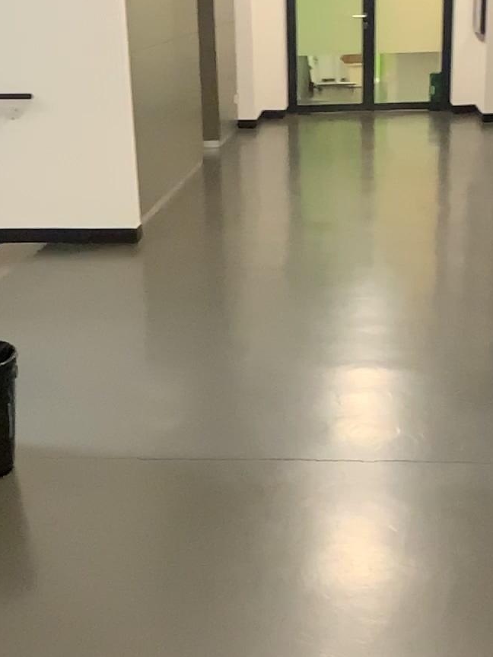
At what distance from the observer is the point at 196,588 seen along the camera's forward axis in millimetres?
3163

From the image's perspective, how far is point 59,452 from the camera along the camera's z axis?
414cm

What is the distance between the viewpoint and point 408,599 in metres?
3.06

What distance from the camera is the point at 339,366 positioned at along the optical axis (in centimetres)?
494

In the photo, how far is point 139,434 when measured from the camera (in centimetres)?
428

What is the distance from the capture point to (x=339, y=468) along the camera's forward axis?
3.91 m
